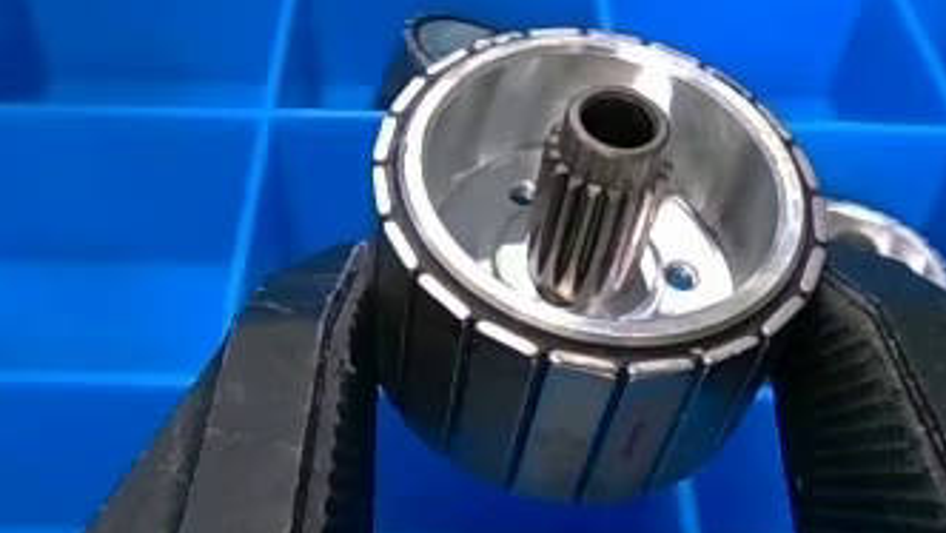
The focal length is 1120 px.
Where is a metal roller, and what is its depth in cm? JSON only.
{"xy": [599, 240], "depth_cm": 8.2}
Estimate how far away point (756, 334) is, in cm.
8.0
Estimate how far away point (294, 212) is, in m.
0.169
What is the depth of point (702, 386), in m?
0.080
